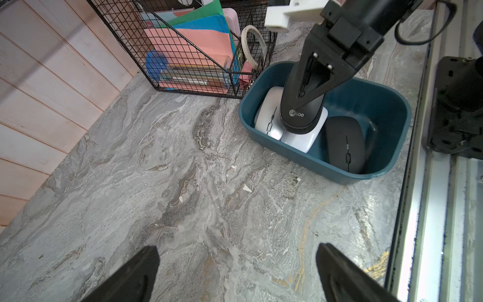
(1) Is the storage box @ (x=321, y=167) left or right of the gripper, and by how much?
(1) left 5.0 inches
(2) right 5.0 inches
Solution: 2
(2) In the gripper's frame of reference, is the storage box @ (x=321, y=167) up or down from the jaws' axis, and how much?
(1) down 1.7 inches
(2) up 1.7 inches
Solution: 1
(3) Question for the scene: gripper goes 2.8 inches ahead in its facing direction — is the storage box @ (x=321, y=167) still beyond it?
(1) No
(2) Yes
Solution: 2
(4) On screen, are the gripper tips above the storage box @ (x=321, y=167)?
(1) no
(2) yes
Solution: 1
